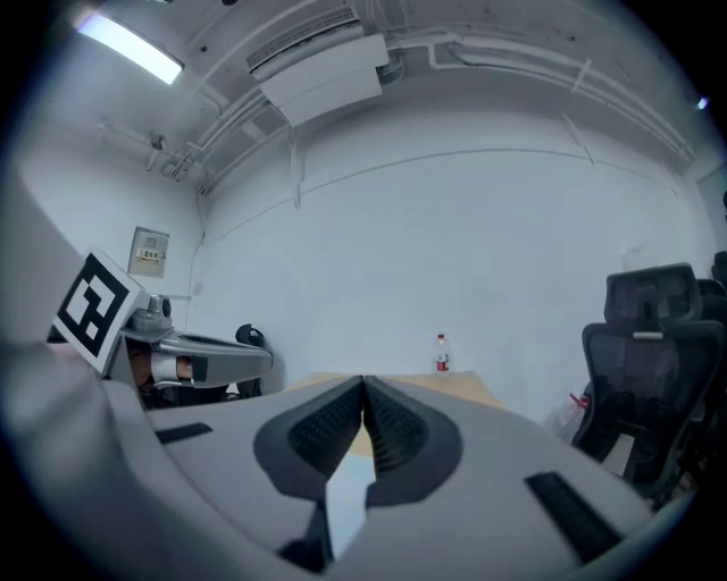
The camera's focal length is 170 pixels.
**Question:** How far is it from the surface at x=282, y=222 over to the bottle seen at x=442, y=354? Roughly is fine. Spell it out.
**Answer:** one thousand four hundred ninety-two millimetres

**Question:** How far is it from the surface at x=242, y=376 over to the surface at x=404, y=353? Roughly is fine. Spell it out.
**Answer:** nine hundred forty-three millimetres

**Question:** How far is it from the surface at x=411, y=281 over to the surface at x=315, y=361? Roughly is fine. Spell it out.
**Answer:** eight hundred thirty-two millimetres

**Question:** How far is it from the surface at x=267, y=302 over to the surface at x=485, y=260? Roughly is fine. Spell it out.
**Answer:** one thousand five hundred fifty-five millimetres

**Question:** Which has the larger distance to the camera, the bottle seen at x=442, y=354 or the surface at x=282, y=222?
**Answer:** the surface at x=282, y=222

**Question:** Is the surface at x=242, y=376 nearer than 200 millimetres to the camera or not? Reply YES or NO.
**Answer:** YES

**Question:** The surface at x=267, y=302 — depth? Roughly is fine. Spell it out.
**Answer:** one thousand two hundred sixty-four millimetres

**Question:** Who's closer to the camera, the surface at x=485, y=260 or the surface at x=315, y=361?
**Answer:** the surface at x=485, y=260

